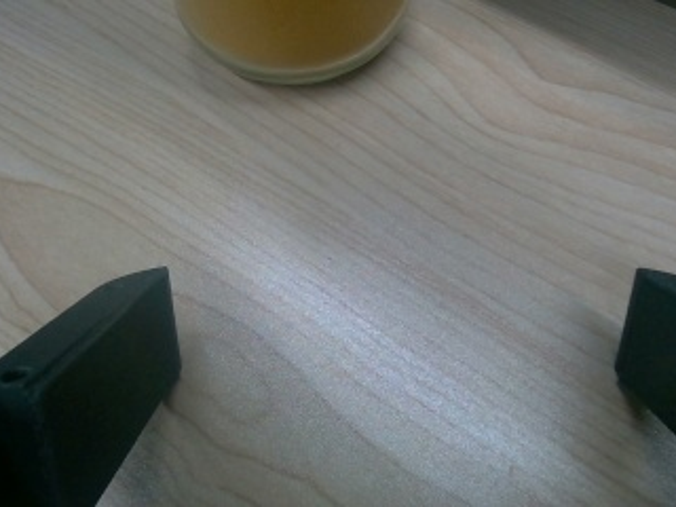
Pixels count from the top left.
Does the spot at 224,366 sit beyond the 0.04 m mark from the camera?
Yes

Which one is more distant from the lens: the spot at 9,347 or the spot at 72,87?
The spot at 72,87

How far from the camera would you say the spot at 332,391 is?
Roughly 0.093 m

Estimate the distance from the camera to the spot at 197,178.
Roughly 0.119 m

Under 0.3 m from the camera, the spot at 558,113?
Yes

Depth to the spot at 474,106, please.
Roughly 0.126 m

